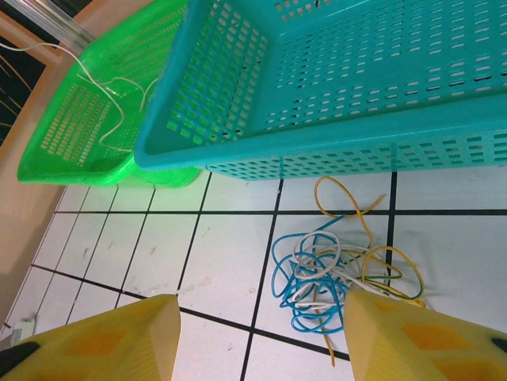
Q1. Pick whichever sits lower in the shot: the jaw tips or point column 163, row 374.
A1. point column 163, row 374

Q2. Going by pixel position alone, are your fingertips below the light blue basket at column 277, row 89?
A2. yes

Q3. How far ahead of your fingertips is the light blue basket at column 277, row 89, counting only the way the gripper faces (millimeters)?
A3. ~291 millimeters

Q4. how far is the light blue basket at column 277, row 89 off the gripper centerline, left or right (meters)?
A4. right 0.024 meters

